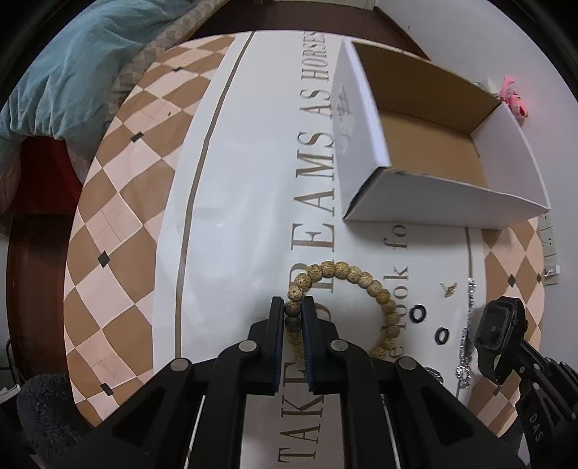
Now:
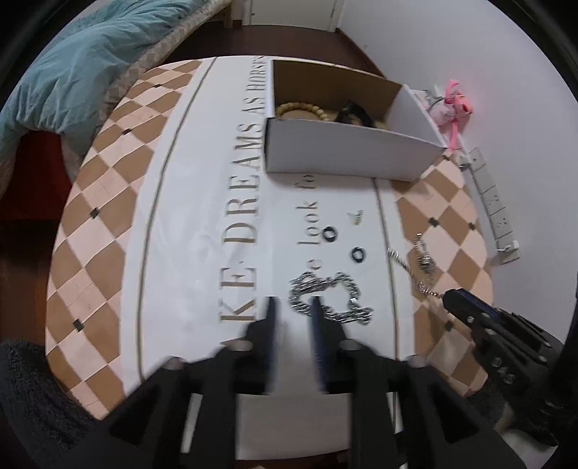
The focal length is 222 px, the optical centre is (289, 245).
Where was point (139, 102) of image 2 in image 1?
[154, 93]
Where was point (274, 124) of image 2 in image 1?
[385, 175]
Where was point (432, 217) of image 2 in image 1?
[511, 274]
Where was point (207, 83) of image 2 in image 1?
[245, 65]
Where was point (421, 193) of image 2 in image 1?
[505, 244]
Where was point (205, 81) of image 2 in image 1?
[241, 62]
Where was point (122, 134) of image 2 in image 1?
[131, 141]
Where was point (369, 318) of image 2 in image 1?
hidden
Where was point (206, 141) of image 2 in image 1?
[251, 158]
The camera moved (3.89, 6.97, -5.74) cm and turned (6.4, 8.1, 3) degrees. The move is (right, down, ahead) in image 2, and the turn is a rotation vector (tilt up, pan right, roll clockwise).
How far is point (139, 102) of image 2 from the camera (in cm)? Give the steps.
In image 1: (154, 93)
Lens distortion: too large to triangulate
Depth by eye ≈ 22.9 cm
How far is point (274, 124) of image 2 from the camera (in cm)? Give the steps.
In image 1: (385, 175)
Lens distortion: too large to triangulate
Depth by eye ≈ 14.8 cm
